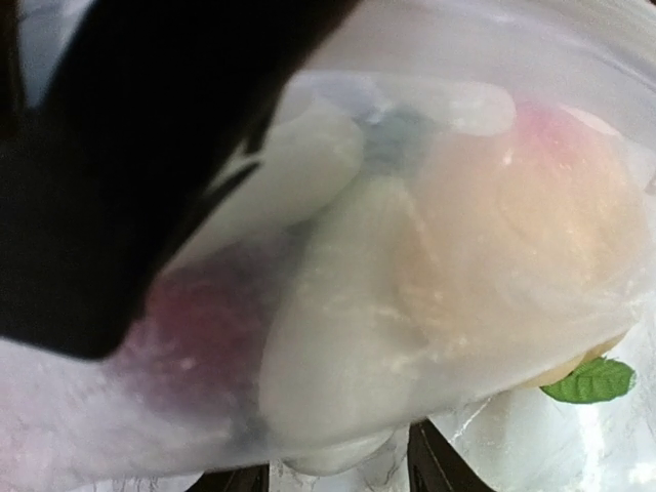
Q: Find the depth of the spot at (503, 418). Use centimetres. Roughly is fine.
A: 11 cm.
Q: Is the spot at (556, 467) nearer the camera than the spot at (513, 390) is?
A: Yes.
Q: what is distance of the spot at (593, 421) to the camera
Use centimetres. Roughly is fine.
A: 9 cm from the camera.
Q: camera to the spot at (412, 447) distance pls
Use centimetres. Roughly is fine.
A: Its depth is about 8 cm.
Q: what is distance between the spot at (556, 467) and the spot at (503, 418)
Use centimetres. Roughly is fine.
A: approx 3 cm
